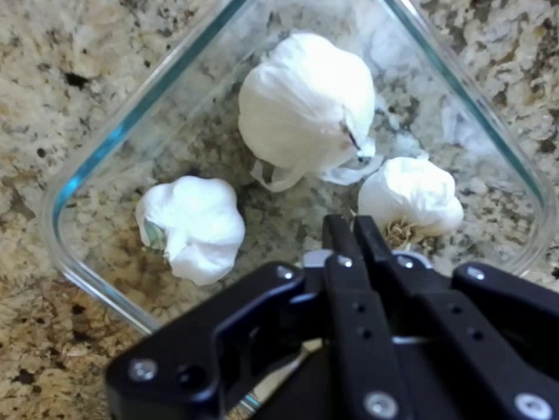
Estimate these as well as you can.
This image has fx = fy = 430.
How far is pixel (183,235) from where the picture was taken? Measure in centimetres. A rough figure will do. 19
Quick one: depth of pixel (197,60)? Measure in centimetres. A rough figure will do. 21
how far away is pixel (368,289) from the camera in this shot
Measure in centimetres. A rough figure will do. 11
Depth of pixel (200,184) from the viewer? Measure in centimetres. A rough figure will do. 20
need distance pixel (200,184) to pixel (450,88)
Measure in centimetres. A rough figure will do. 14
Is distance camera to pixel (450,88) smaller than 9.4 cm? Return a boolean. false
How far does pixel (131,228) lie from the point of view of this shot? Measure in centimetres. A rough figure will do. 23
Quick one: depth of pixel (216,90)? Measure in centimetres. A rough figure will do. 21
